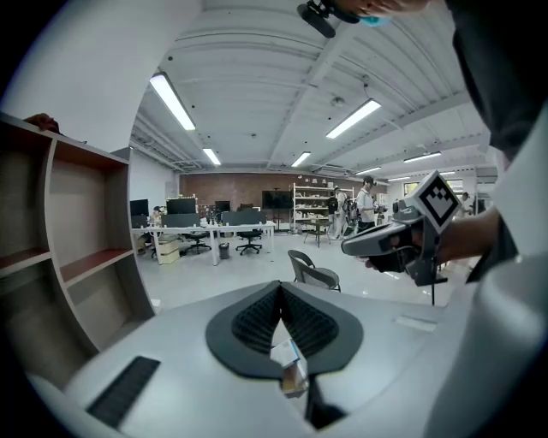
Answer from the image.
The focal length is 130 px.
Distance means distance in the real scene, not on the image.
The point at x=304, y=154 and the point at x=300, y=140 sit about 0.41 metres from each other.
Of the point at x=175, y=168 and the point at x=173, y=256, the one nearer the lens is the point at x=173, y=256.
From the camera's viewpoint, the closer of the point at x=236, y=140 and the point at x=231, y=239 is the point at x=236, y=140.
Checking the point at x=300, y=140 against the point at x=318, y=205, the one with less depth is the point at x=300, y=140.
The camera is separated from the point at x=304, y=154 by 3.48 metres.
